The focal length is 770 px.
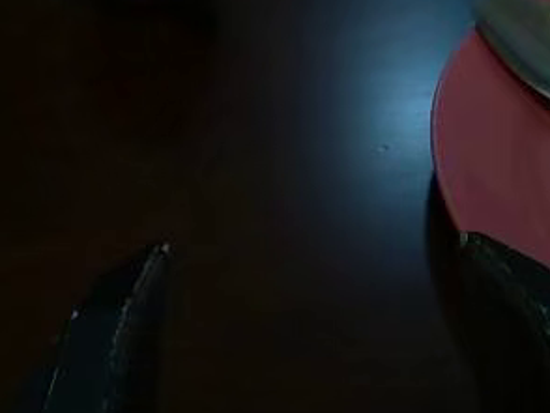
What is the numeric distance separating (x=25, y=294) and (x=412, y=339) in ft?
0.38

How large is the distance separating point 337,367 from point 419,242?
4.7cm

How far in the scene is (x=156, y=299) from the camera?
0.329ft

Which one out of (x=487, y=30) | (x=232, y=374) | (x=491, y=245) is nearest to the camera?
(x=491, y=245)

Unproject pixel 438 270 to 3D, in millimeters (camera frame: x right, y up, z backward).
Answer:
(47, -18, -219)

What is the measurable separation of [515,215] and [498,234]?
0.46 inches

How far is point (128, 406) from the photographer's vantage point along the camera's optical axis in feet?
0.27

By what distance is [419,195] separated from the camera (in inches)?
9.44

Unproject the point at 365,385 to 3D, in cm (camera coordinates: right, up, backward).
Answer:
(2.4, -4.6, -20.1)

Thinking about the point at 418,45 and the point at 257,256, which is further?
the point at 418,45

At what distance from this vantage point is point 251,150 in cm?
26.8

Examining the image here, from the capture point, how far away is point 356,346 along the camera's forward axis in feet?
0.68

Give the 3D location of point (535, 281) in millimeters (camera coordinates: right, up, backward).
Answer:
(31, -9, -92)

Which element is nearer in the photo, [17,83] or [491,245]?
[491,245]

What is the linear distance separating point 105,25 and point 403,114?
0.466ft

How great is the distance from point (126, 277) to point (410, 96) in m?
0.20

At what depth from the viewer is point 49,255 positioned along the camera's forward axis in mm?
242

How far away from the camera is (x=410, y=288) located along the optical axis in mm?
217

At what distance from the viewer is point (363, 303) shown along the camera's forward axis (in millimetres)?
217

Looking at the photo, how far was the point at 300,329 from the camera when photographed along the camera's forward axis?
21.4cm

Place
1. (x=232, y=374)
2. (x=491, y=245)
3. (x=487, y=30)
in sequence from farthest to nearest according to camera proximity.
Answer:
(x=487, y=30), (x=232, y=374), (x=491, y=245)

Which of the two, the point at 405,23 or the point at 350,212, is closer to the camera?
the point at 350,212

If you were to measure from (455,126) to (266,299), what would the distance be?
0.262 ft
